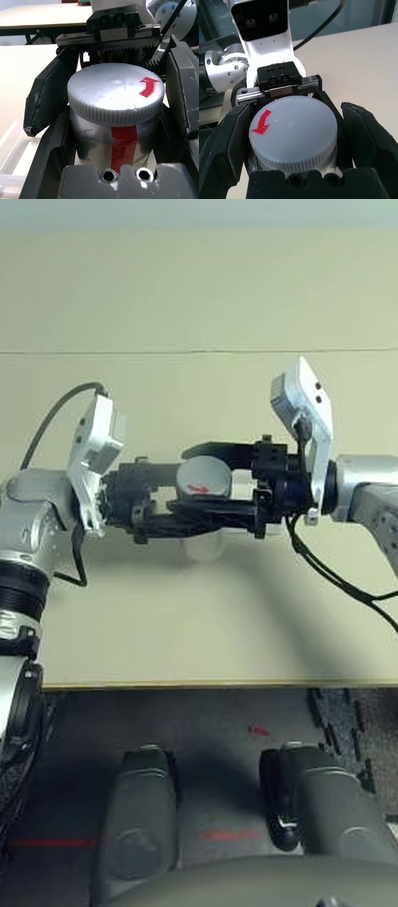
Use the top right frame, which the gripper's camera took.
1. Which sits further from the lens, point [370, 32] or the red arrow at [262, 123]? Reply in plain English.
Of the two, the red arrow at [262, 123] and point [370, 32], the farther is point [370, 32].
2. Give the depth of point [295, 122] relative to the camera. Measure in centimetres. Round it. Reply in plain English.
The scene depth at point [295, 122] is 10 cm.
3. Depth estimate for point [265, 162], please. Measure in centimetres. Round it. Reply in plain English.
In camera coordinates, point [265, 162] has a depth of 9 cm.
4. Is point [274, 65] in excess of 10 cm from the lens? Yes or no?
yes
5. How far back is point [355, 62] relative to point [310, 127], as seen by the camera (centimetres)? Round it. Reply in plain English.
Point [355, 62] is farther from the camera than point [310, 127] by 42 cm.
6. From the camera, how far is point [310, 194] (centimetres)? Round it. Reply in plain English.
From where the picture was taken, point [310, 194] is about 6 cm away.
